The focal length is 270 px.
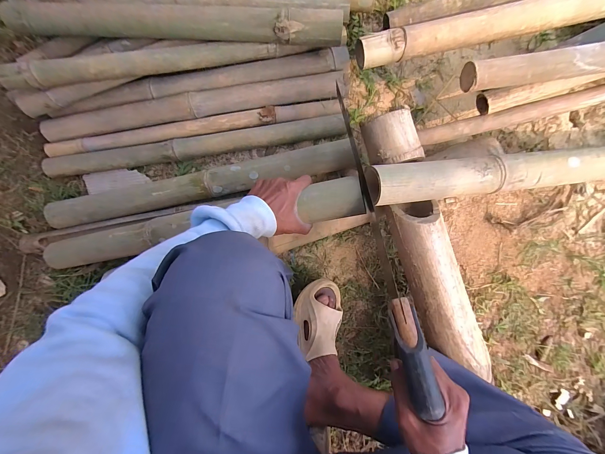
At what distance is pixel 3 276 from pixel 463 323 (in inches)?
39.47

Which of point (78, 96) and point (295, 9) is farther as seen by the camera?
point (78, 96)

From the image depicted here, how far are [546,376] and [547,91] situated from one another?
0.584 m

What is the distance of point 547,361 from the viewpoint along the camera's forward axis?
59.2cm

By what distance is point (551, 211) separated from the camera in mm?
595

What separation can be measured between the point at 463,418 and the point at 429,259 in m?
0.229

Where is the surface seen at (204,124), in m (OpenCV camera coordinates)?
(-0.224, -0.233, 0.613)

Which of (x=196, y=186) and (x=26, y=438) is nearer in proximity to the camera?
(x=26, y=438)

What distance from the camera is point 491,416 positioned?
409 millimetres

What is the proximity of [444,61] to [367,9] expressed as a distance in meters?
0.214

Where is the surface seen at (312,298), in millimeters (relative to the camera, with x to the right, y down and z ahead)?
(21, 143, 538)

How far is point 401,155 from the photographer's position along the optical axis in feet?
1.449

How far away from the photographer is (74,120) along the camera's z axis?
0.602 meters

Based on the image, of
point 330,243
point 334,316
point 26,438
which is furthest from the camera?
point 330,243

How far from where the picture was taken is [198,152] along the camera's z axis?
0.619 metres

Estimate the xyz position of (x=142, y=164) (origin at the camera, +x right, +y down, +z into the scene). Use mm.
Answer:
(-367, -144, 616)

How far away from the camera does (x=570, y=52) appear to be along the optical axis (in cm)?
40.6

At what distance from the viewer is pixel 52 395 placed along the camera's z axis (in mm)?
178

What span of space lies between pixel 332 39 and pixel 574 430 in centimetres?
94.8

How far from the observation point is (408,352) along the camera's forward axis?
1.001 ft

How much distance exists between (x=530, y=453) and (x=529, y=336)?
30.8 cm

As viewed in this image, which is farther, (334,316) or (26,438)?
(334,316)

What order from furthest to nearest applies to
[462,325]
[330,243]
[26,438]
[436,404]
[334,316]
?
[330,243], [334,316], [462,325], [436,404], [26,438]
